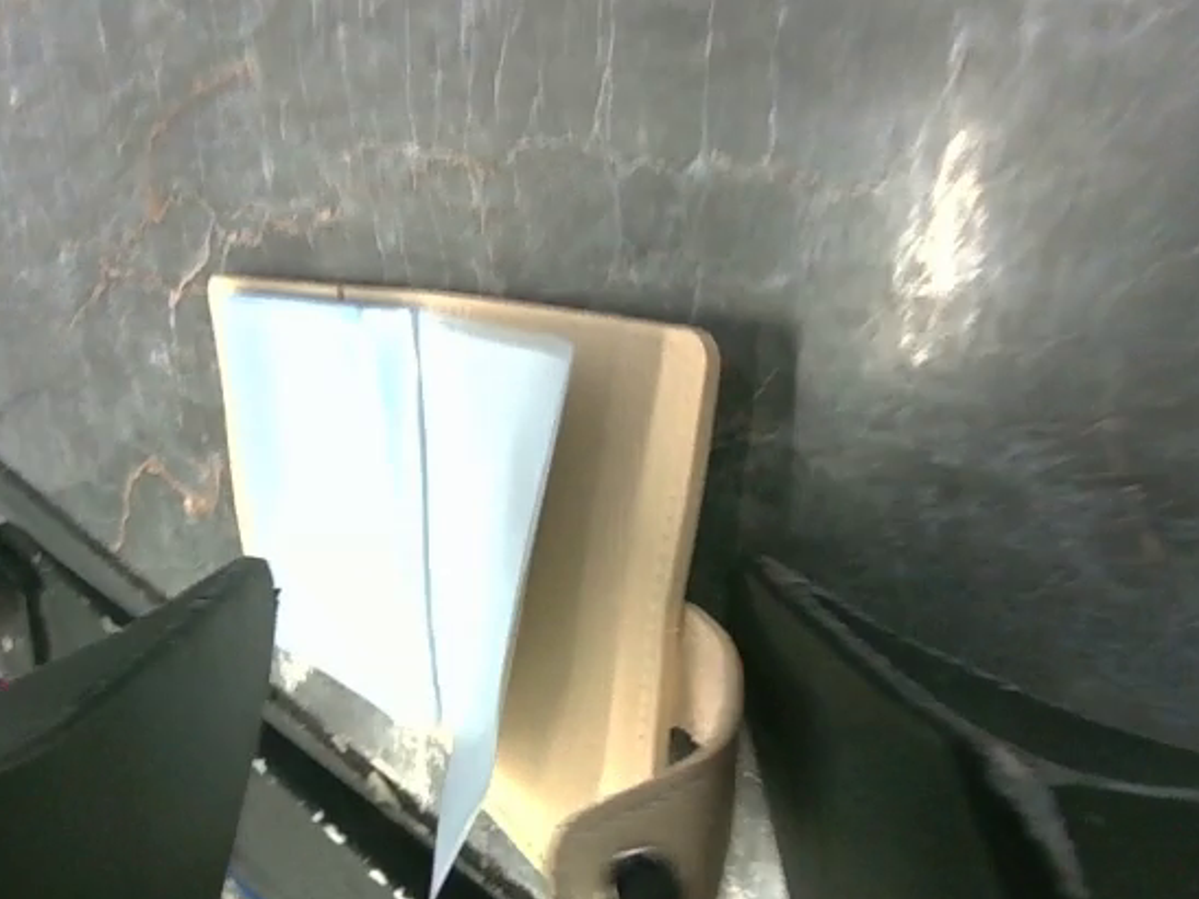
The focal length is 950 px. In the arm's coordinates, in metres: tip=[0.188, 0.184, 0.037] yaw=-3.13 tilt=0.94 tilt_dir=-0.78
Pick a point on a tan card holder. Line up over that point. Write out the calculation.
Tan card holder: at (609, 705)
Going straight down, the gripper lands at: (581, 545)
Error right in the picture ≈ 0.010 m
Error up in the picture ≈ -0.026 m
Picture right, in the arm's axes = (cos(yaw), sin(yaw)) = (cos(-3.13), sin(-3.13)) = (-1.000, -0.012)
Picture up, in the arm's axes = (-sin(yaw), cos(yaw)) = (0.012, -1.000)
Move = error right × picture right + error up × picture up = 0.010 × (-1.000, -0.012) + (-0.026) × (0.012, -1.000) = (-0.010, 0.026) m
Goal = tip + move = (0.188, 0.184) + (-0.010, 0.026) = (0.178, 0.210) m
Length of the move = √((-0.010)² + 0.026²) = 0.028 m
Already lined up (within 0.02 m)? 0.028 ≥ 0.02, so no
